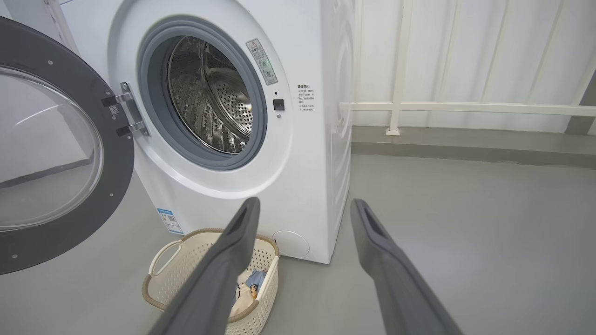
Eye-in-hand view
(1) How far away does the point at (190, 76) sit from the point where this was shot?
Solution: 65.8 centimeters, roughly.
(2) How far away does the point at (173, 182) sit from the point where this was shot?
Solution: 64.0 centimeters, roughly.
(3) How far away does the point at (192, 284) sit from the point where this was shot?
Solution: 6.1 centimeters, roughly.
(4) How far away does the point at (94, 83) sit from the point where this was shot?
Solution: 47.9 centimeters, roughly.
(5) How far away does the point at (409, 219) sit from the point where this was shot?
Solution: 76.0 centimeters, roughly.
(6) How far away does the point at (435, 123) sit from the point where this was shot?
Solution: 121.1 centimeters, roughly.
